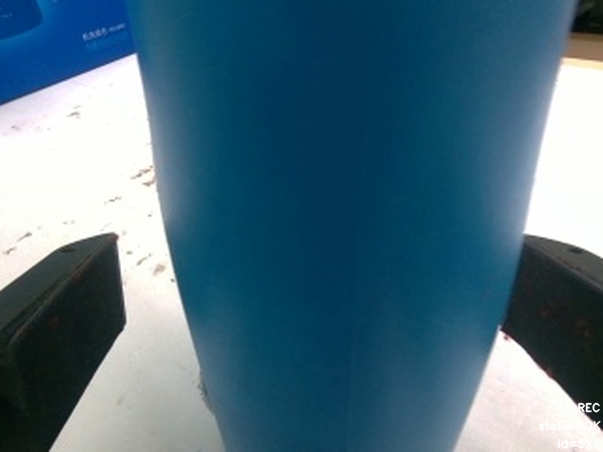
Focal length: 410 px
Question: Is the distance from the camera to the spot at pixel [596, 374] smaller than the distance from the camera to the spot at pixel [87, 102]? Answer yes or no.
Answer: Yes.

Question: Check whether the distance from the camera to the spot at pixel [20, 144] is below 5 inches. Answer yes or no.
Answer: No.

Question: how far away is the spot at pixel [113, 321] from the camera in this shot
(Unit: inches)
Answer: Approximately 3.4 inches.

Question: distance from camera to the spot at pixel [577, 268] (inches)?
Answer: Approximately 3.0 inches.

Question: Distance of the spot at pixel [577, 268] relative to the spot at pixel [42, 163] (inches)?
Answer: Approximately 12.3 inches.

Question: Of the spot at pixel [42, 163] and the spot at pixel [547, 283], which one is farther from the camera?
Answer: The spot at pixel [42, 163].

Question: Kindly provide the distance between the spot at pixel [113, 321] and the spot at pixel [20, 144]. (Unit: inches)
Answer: Approximately 11.4 inches.

